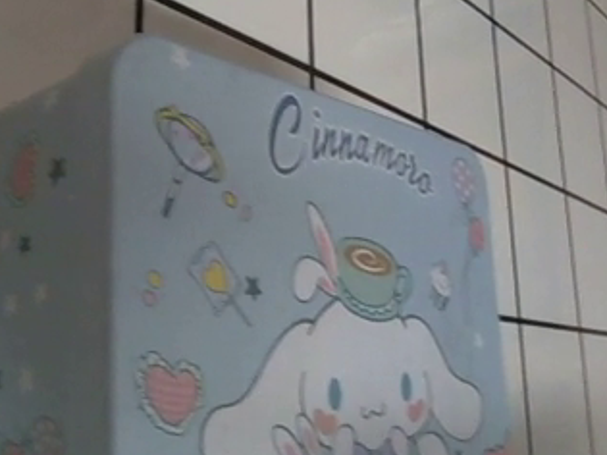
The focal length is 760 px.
Looking at this photo, what's the depth of the spot at (409, 230), in millimetres?
Answer:
Close to 242 millimeters.
Find the depth of the pastel-blue cartoon-print box at pixel (264, 361). (Unit: millimetres)
Answer:
182 millimeters, roughly.
what is distance of the spot at (546, 311) to the camera
(Unit: millimetres)
Answer:
Maybe 511 millimeters.
So how far away from us is the spot at (103, 236) in this picture, in millimetres?
Answer:
About 154 millimeters from the camera.
Which is closest to the camera between the spot at (461, 261) and the spot at (97, 347)?
Answer:
The spot at (97, 347), by the look of it.
distance camera the spot at (193, 228)
(Unit: millimetres)
Answer:
Somewhere near 169 millimeters.
